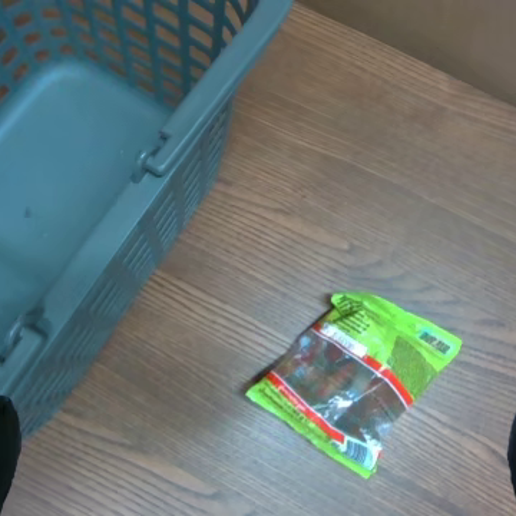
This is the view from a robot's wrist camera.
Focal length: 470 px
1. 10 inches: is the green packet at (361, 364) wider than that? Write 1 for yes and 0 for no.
0
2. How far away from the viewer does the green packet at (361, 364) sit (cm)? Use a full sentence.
The depth of the green packet at (361, 364) is 44.3 centimeters.
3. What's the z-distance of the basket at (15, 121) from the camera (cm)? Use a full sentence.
From the lens, the basket at (15, 121) is about 50.7 centimeters away.
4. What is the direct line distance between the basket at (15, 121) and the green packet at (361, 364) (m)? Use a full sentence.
The straight-line distance between the basket at (15, 121) and the green packet at (361, 364) is 0.449 meters.
